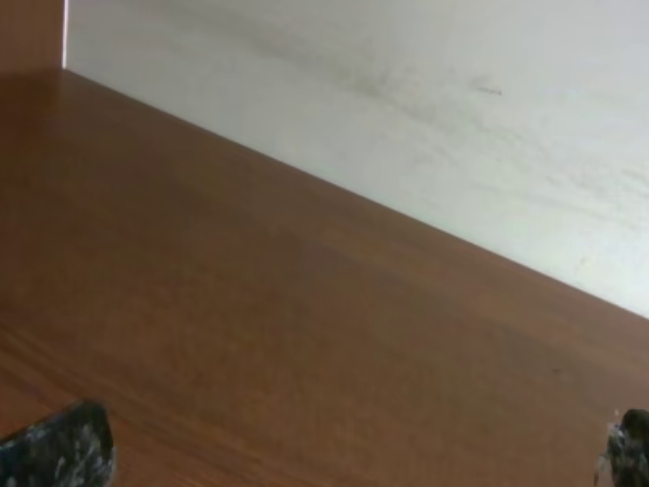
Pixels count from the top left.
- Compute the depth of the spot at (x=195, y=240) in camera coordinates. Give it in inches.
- about 18.2 in
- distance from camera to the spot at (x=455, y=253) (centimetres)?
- about 58.3 cm
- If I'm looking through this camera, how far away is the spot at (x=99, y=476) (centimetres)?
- about 9.4 cm
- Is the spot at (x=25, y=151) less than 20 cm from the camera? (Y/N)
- N
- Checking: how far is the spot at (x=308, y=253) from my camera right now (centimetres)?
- about 49.7 cm
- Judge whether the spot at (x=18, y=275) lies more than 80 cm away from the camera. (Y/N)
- N
